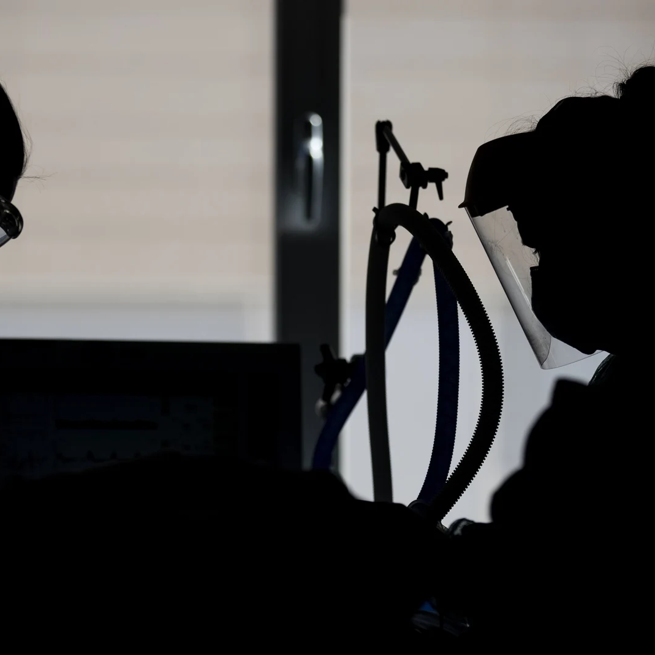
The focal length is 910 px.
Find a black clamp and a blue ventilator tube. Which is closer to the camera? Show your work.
Black clamp: pixel (332, 377), depth ≈ 110.3 cm
Blue ventilator tube: pixel (442, 382), depth ≈ 97.2 cm
Depths: 97.2 < 110.3
Answer: blue ventilator tube
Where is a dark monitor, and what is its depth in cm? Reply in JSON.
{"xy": [135, 402], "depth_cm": 104.1}
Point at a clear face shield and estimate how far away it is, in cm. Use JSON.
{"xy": [520, 283], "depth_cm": 89.1}
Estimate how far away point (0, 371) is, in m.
1.047
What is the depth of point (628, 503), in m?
0.613
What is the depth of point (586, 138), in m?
0.720
